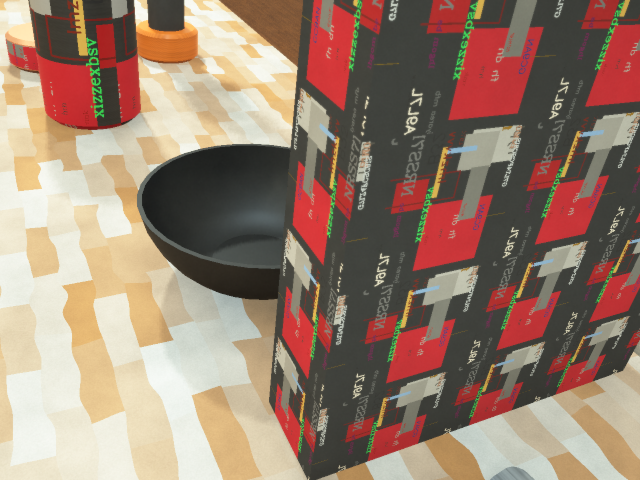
measured depth of point column 561, row 286	288 millimeters
point column 278, row 341 depth from viewpoint	294 millimeters
point column 383, row 288 z-depth	233 millimeters
est. distance point column 383, row 288 to point column 38, row 196	339 millimeters
depth to point column 38, row 196	467 millimeters
